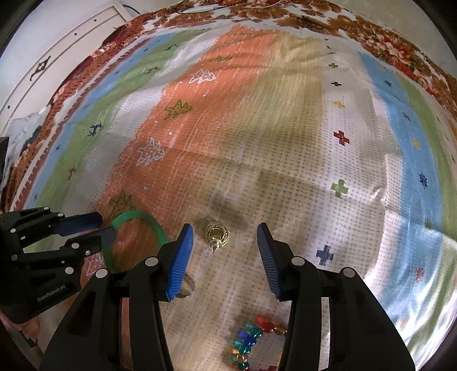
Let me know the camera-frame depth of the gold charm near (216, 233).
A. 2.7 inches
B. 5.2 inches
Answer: B.
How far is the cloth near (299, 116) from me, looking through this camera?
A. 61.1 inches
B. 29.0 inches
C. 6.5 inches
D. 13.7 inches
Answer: C.
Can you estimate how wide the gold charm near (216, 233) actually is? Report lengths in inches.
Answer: 0.7 inches
